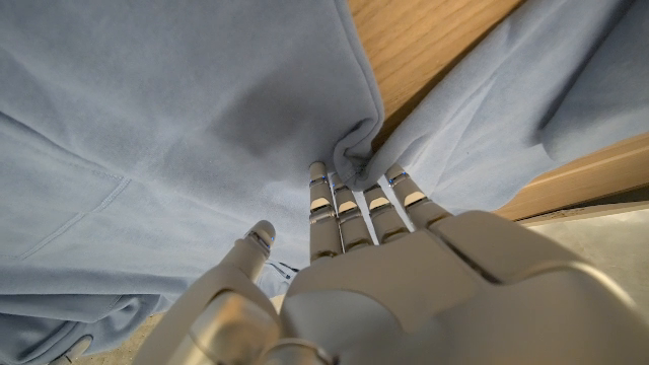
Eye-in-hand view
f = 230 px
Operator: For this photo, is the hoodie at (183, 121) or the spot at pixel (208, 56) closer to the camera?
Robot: the spot at pixel (208, 56)
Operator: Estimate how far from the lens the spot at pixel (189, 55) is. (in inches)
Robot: 4.1 inches
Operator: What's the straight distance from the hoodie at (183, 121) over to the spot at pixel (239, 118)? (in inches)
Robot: 1.2 inches
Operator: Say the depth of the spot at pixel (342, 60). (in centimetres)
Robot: 11.5 centimetres
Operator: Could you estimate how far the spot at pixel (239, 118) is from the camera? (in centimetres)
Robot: 13.3 centimetres
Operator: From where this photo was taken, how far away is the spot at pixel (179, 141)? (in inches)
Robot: 5.6 inches
